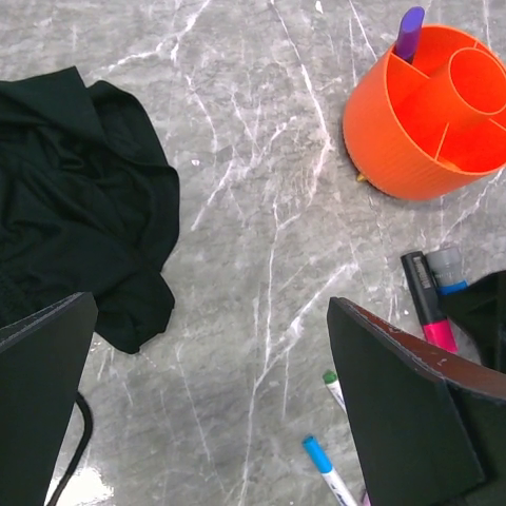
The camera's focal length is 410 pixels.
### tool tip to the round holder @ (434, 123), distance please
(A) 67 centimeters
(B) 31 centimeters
B

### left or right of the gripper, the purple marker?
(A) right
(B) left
A

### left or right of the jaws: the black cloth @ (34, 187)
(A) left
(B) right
A

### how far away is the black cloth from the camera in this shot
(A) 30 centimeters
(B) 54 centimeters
A

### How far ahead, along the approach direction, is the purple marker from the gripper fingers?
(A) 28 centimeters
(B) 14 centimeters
A

